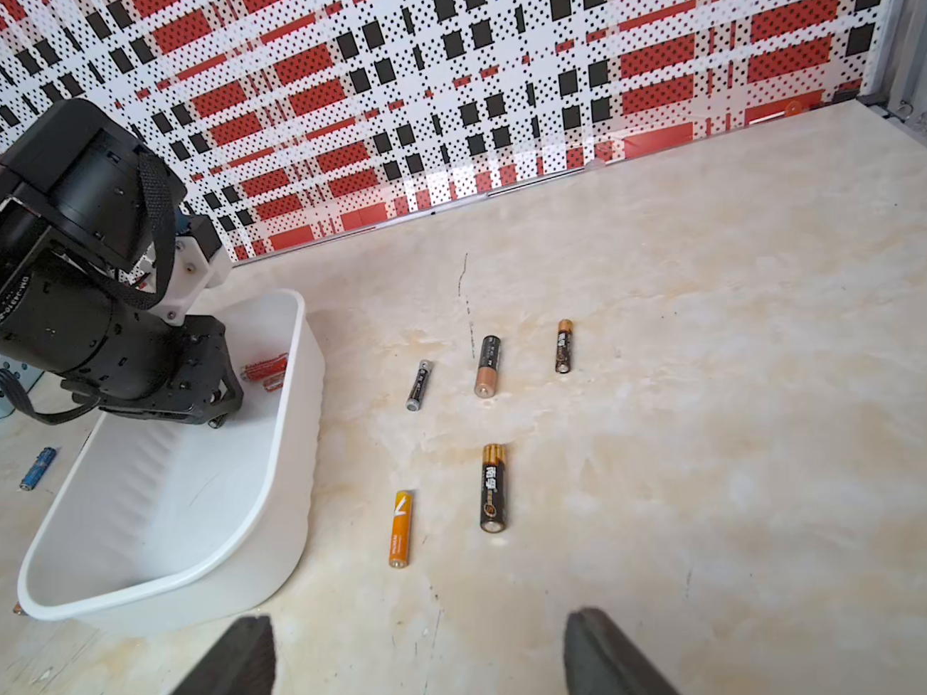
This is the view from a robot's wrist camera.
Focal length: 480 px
* **range to the orange-red battery at (405, 496) from gripper tips (centimeters):** 20.0
* **sideways alignment to the black-and-gold battery at (496, 460) (centimeters):** 4.8 right
* **the black-and-gold battery at (496, 460) forward distance from tips along the approach axis (centimeters):** 17.4
